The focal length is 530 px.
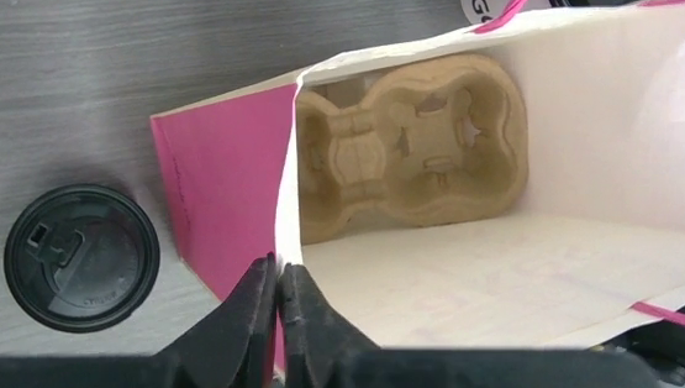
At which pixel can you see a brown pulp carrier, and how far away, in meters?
(410, 148), 0.366 meters

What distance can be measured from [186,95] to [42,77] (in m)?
0.097

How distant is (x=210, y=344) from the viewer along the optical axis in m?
0.084

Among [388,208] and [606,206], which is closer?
[606,206]

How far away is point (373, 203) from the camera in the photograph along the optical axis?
0.374 meters

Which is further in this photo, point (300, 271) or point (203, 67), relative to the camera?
point (203, 67)

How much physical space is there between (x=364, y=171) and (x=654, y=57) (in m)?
0.173

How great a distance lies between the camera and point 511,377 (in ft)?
0.112

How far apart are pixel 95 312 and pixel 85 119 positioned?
130 millimetres

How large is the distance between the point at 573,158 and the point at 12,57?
34.9 cm

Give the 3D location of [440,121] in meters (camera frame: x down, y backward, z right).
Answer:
(-0.047, -0.361, 0.063)

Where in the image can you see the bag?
(226, 179)

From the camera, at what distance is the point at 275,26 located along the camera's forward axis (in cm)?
40.6

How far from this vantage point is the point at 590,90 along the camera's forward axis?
302mm

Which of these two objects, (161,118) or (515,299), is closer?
(515,299)

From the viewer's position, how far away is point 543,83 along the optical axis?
0.325 meters

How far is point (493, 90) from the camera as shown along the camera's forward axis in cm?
34.5

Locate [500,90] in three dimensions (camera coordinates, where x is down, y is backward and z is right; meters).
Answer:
(-0.063, -0.342, 0.096)

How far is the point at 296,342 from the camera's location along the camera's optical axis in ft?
0.288
